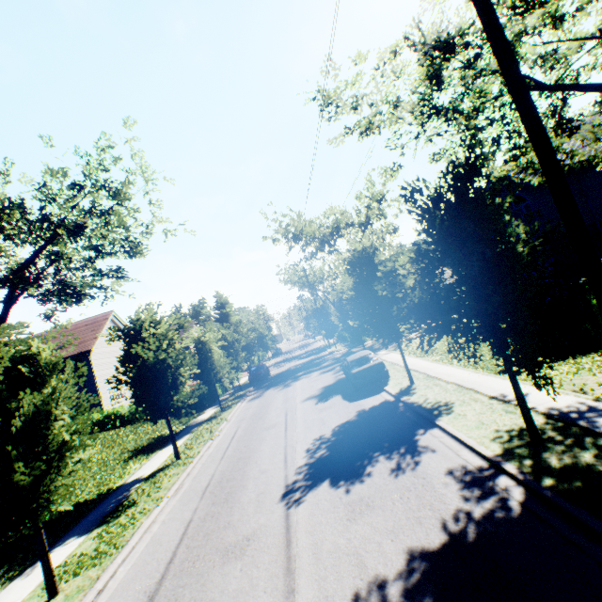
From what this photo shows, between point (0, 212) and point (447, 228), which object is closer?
point (447, 228)

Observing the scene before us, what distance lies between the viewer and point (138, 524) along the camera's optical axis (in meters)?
8.60

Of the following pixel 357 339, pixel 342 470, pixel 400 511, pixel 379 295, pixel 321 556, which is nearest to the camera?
pixel 321 556

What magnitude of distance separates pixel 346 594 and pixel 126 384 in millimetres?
12411

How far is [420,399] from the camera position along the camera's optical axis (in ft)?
36.8

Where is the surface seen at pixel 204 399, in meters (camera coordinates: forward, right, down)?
(25.09, -8.04, 8.19)

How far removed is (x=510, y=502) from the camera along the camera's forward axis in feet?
17.2

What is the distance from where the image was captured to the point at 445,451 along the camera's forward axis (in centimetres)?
744

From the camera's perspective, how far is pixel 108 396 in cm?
3059

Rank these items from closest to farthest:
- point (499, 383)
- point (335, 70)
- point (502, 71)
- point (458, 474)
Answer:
1. point (502, 71)
2. point (458, 474)
3. point (335, 70)
4. point (499, 383)

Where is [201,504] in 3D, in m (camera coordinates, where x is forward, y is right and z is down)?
(8.80, -2.90, 5.96)

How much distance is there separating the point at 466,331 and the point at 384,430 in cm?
486

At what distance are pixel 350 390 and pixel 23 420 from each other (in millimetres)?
13311

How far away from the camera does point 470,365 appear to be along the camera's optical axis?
13.6 meters

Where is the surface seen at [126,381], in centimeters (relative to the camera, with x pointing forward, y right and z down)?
(1322, -766, 353)

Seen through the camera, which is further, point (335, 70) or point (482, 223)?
point (335, 70)

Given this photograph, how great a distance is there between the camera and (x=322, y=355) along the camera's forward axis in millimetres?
38125

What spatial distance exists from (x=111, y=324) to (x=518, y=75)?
40.0 meters

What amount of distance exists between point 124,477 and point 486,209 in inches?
668

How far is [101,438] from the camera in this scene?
2167 cm

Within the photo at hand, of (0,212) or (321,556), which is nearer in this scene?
(321,556)

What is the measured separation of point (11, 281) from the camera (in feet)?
42.8

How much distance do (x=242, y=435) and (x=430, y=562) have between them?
11.1m
